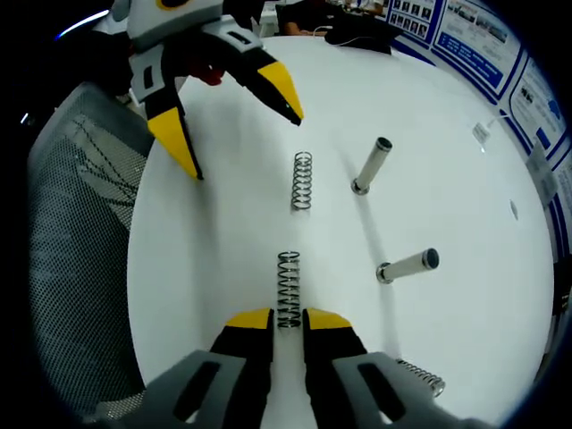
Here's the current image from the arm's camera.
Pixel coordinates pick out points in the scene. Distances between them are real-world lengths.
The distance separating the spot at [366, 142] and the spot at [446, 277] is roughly 0.16 metres.
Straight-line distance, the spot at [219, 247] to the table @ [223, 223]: 0.02 metres.
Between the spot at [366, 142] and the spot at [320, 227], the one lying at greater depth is the spot at [366, 142].
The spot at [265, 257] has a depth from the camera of 0.14 metres.
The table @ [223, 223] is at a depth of 0.15 metres.
